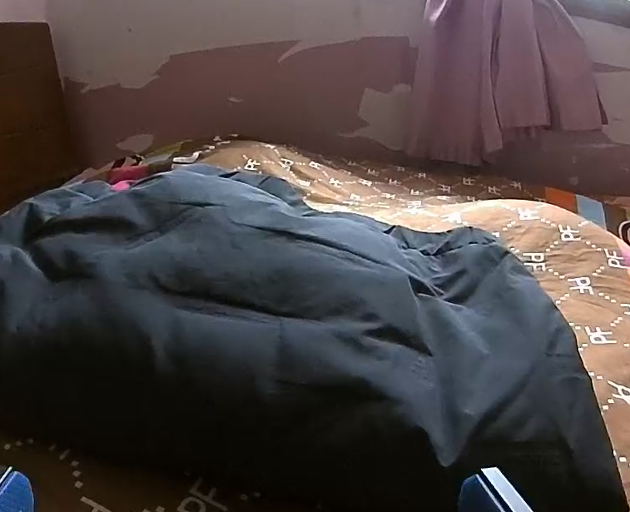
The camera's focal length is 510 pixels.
Q1. I'd like to know which is nearer the camera: point column 144, row 141 or point column 118, row 171.
A1. point column 118, row 171

Q2. Is point column 124, row 97 nearer the camera than point column 474, row 434 is?
A2. no

Q3. Estimate how far from the lens point column 394, row 9 is. Give it in cm.
A3. 115.4 centimeters

Q4. How far is it from point column 124, row 97 over to point column 394, row 9? Give it in cm.
A4. 77.7 centimeters

Q5. Tell me how far into the scene point column 294, row 2 sits, measured from the camera. Give it in cm.
A5. 119.2 centimeters

